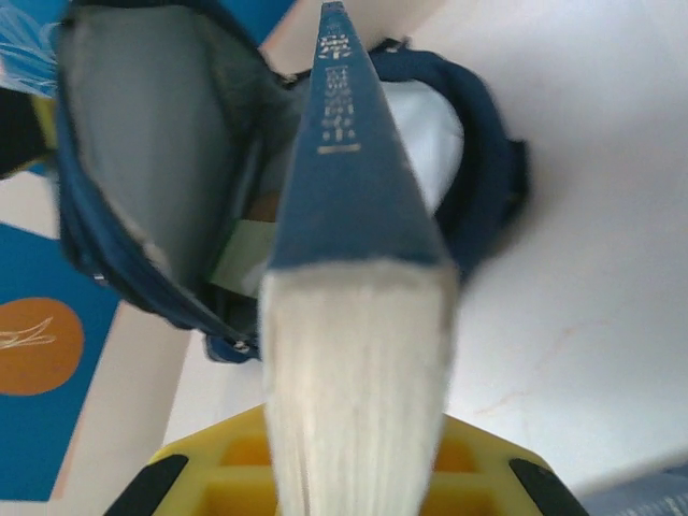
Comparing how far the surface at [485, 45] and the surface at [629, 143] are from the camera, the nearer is the surface at [629, 143].
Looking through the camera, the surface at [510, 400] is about 27 cm away.
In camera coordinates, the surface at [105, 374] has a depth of 75 cm.
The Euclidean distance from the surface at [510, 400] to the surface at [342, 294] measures 27 cm.
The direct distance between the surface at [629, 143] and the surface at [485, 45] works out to 21 cm.
